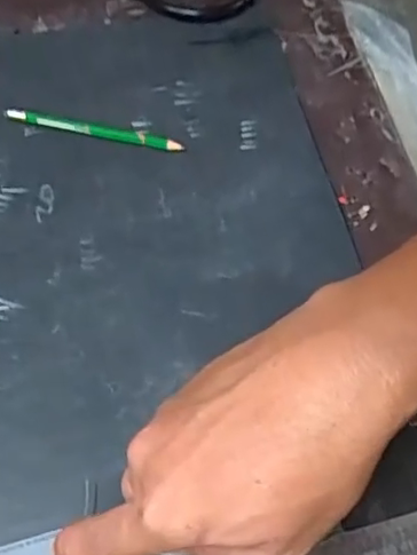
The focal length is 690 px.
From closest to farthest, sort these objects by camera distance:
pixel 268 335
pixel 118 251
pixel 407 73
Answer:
pixel 268 335 < pixel 118 251 < pixel 407 73

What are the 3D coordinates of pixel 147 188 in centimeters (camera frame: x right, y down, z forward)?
(-4.2, -6.1, 47.1)

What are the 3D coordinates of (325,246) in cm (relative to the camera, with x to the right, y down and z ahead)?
(7.5, -2.0, 44.6)

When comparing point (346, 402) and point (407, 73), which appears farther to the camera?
point (407, 73)

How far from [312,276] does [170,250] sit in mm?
91

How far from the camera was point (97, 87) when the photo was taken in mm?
531

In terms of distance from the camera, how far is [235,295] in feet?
1.38

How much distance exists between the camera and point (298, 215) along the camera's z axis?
459mm

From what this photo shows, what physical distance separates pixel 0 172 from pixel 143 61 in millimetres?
148

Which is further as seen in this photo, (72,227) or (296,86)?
(296,86)

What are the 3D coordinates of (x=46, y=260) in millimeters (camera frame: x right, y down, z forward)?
(-105, -11, 443)

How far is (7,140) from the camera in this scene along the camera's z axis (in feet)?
1.68

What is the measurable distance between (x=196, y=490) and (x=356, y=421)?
0.06 metres

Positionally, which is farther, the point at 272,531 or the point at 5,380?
the point at 5,380

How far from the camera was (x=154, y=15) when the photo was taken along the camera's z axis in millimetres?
594

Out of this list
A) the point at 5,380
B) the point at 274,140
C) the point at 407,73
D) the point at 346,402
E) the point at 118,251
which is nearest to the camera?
the point at 346,402

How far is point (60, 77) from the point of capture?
540 millimetres

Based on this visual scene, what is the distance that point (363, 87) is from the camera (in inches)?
20.80

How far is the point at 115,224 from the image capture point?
1.494 feet

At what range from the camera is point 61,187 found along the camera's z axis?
482 mm

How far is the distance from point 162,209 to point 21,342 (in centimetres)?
12.7

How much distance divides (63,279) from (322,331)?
0.766 ft

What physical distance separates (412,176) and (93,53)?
0.27 metres
